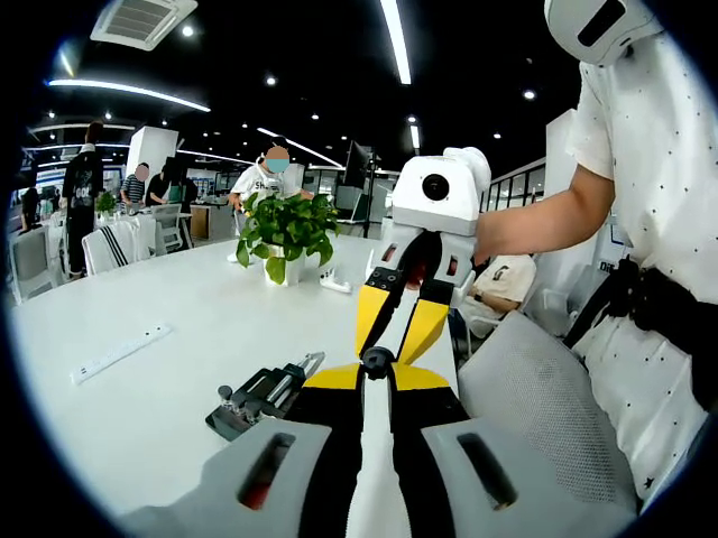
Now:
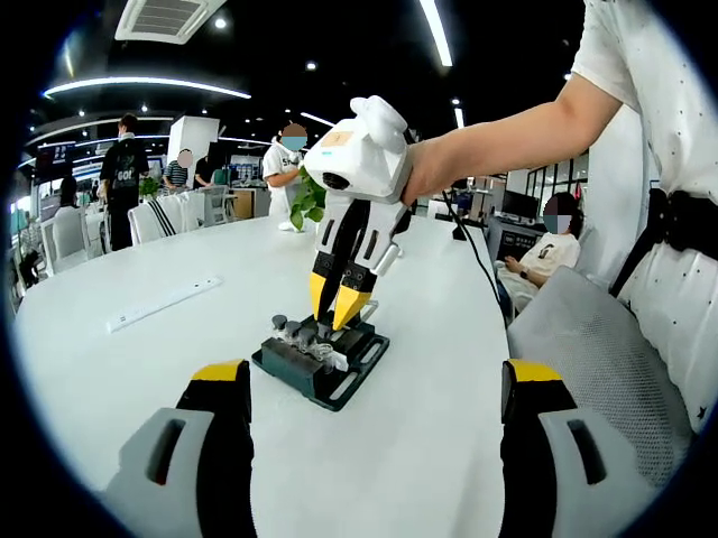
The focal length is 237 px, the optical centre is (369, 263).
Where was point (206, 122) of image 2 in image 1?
[166, 134]
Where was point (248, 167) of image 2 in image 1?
[204, 182]
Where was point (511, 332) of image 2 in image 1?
[462, 375]
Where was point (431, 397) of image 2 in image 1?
[380, 455]
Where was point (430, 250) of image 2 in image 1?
hidden
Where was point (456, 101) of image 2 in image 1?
[412, 119]
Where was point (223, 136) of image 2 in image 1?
[182, 149]
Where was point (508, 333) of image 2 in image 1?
[459, 376]
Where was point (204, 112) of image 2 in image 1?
[164, 124]
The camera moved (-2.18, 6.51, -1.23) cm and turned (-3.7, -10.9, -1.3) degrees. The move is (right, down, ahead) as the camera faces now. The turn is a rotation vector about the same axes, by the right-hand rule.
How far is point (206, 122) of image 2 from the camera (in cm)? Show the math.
In image 1: (166, 134)
Lens distortion: too large to triangulate
Estimated depth ≈ 366.0 cm
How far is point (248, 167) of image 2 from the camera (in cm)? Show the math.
In image 1: (204, 182)
Lens distortion: too large to triangulate
Estimated depth ≈ 512.7 cm
